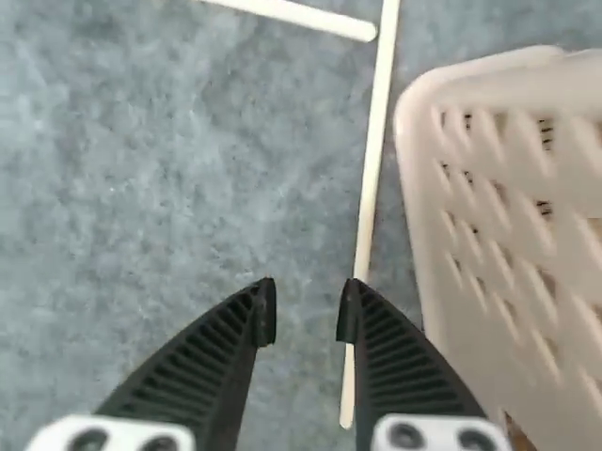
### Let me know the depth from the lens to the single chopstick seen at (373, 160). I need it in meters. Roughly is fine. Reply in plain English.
The single chopstick seen at (373, 160) sits about 0.17 m away.

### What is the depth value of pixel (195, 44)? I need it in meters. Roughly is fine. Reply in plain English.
That's 0.15 m.

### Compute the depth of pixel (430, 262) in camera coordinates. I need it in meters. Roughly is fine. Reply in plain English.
It's about 0.18 m away.

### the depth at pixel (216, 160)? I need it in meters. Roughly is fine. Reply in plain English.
The camera is 0.16 m from pixel (216, 160).

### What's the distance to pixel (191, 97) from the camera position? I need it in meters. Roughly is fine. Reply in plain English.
Looks like 0.16 m.

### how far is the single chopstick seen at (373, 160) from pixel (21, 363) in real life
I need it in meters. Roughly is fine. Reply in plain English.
roughly 0.17 m

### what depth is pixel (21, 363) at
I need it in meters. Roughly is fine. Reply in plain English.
Maybe 0.18 m.

